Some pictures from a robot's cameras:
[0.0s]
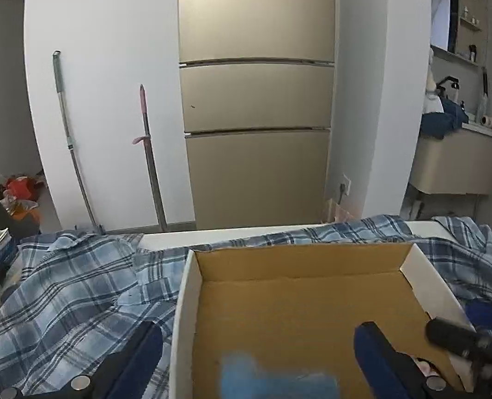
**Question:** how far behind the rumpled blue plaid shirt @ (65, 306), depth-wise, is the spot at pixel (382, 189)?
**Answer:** Roughly 1024 mm

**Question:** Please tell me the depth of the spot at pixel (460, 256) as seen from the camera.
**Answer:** Roughly 271 mm

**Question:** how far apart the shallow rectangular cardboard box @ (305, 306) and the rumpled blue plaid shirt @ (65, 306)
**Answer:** Roughly 233 mm

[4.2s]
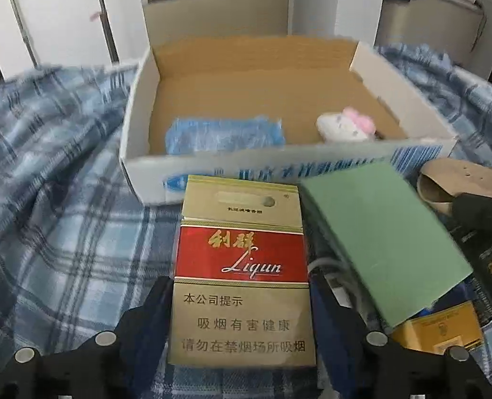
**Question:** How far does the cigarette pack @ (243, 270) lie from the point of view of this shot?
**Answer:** Roughly 115 mm

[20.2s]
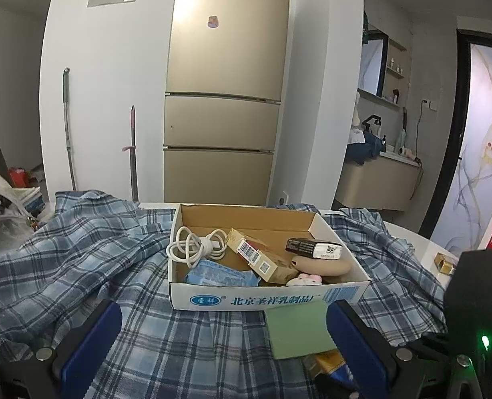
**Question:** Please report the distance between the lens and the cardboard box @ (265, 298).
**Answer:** Roughly 242 mm

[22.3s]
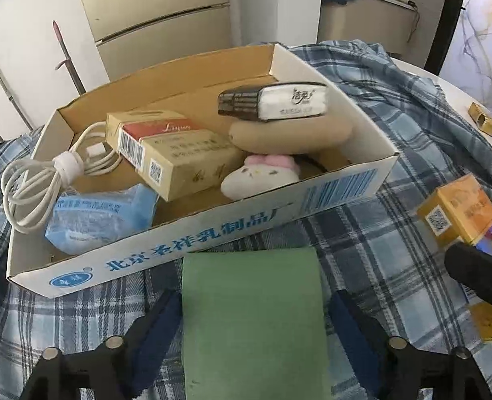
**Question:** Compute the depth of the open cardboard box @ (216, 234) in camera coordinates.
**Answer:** Roughly 121 mm

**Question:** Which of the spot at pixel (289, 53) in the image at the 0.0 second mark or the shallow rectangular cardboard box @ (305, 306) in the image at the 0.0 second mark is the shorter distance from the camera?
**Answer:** The shallow rectangular cardboard box @ (305, 306) in the image at the 0.0 second mark

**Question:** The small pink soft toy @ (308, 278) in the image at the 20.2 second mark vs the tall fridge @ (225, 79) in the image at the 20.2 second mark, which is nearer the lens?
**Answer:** The small pink soft toy

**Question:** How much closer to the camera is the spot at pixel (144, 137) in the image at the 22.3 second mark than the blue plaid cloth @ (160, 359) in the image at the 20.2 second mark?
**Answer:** 48 mm

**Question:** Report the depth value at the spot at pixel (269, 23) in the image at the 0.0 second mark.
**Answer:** Roughly 808 mm

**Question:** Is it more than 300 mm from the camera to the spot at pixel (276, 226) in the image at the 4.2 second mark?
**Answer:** No

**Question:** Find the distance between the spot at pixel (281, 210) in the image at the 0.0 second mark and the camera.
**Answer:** Roughly 1135 mm

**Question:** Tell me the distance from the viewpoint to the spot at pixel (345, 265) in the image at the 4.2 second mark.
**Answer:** Roughly 134 mm

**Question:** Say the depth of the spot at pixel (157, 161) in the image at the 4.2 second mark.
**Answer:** Roughly 154 mm

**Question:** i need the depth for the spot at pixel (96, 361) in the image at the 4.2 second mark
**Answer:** Roughly 63 mm

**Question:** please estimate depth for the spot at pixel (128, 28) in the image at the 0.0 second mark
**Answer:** Roughly 1142 mm

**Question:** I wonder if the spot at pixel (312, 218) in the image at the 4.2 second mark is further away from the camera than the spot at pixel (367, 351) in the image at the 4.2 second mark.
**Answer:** Yes

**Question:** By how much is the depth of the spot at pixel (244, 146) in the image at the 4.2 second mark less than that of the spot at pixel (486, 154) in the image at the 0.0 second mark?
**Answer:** 976 mm

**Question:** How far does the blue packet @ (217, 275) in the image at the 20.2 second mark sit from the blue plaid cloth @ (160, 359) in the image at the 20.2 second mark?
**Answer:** Roughly 109 mm

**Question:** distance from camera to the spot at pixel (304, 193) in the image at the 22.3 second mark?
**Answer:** Roughly 119 mm

